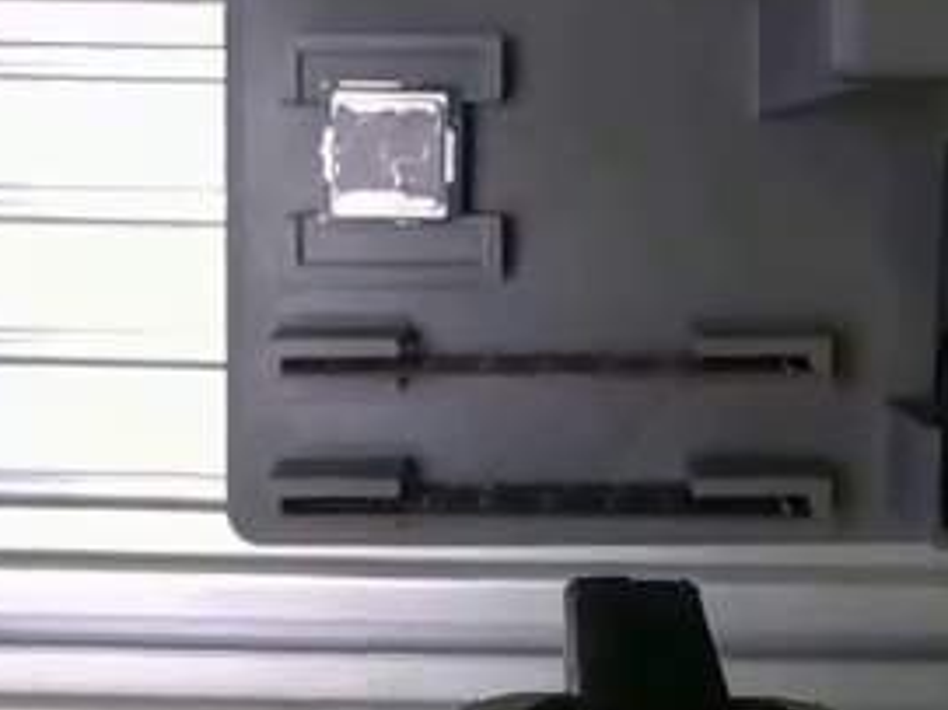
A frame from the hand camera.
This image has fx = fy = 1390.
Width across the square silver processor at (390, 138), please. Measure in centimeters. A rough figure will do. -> 3 cm
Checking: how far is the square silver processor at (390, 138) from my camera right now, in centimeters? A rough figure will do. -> 36 cm
